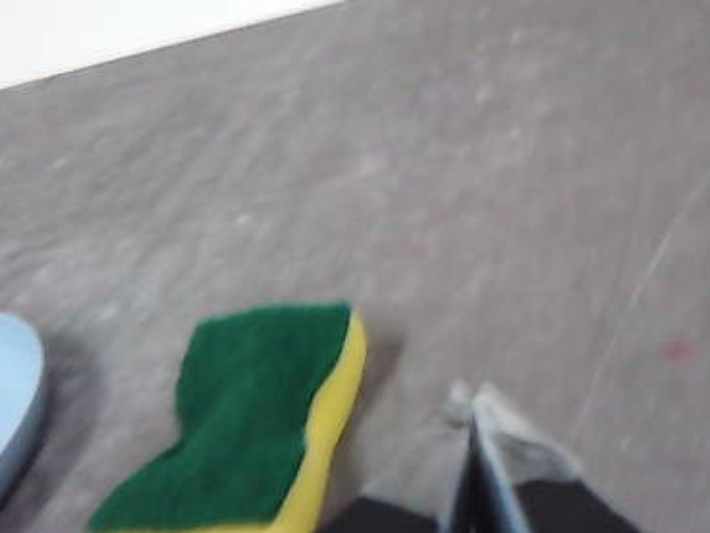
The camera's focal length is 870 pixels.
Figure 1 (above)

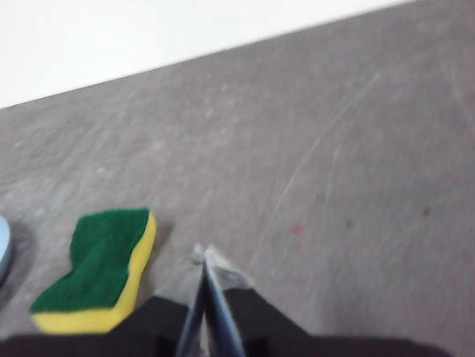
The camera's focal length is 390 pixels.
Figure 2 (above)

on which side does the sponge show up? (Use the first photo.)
Left
